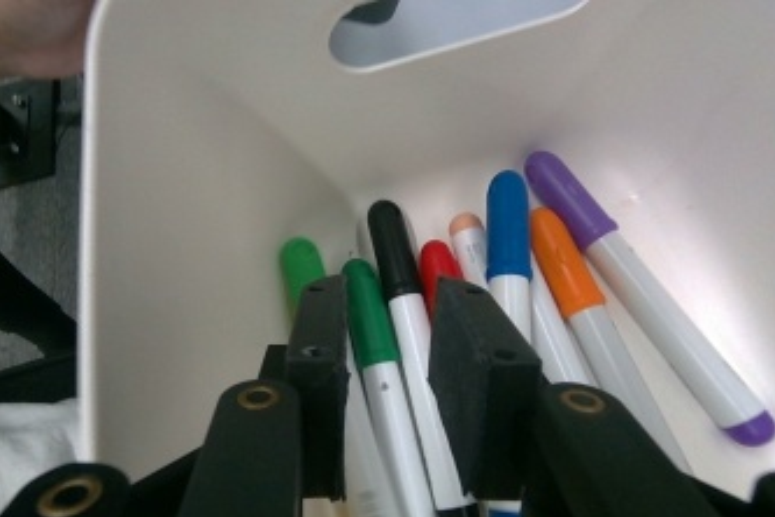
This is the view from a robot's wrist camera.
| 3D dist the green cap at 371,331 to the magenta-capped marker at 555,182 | 98 millimeters. |
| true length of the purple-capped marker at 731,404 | 132 millimeters. |
